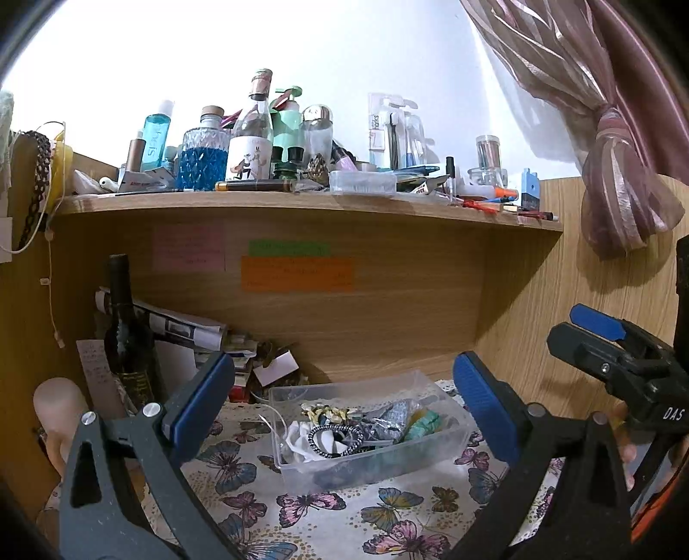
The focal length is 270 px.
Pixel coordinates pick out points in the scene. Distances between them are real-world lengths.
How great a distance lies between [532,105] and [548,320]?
1.540ft

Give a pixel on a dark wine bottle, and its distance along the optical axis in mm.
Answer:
[127, 332], 224 mm

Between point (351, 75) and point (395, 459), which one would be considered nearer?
point (395, 459)

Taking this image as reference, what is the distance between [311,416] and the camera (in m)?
0.31

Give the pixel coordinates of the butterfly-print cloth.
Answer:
(327, 513)

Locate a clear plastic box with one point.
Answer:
(448, 435)

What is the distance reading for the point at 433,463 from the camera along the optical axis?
285mm

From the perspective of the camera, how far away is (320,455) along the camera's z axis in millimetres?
260

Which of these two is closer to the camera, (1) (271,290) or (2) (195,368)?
(2) (195,368)

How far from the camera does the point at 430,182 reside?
0.25 meters

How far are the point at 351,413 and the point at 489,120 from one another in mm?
726

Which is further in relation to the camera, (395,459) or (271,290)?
(271,290)

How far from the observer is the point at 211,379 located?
0.271 feet

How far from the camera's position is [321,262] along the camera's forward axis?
18.75 inches

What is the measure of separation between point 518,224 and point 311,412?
15.01 inches

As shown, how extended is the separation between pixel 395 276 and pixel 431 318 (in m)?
0.13

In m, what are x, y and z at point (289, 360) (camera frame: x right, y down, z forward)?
(-0.091, 0.135, 0.420)

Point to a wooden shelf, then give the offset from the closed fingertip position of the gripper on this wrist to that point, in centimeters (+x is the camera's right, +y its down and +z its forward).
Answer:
(302, 200), offset (-3.9, -10.8, 11.0)

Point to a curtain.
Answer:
(620,181)

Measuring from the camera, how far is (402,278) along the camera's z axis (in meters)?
0.52

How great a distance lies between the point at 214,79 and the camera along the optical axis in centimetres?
37.3

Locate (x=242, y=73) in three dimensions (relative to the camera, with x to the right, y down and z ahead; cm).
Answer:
(-20.4, -41.4, 38.4)
